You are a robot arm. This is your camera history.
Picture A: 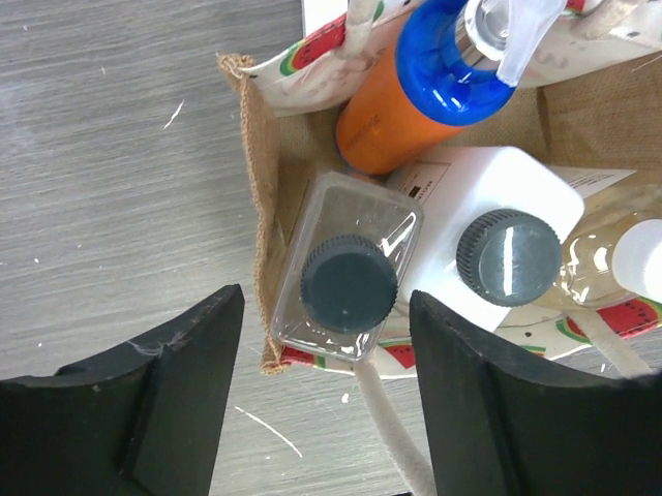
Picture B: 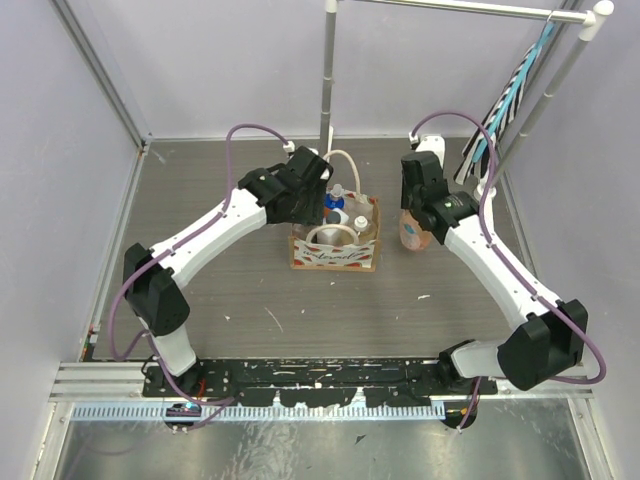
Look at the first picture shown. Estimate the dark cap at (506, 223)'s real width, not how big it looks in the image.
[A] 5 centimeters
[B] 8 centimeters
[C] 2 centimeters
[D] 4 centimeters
[D] 4 centimeters

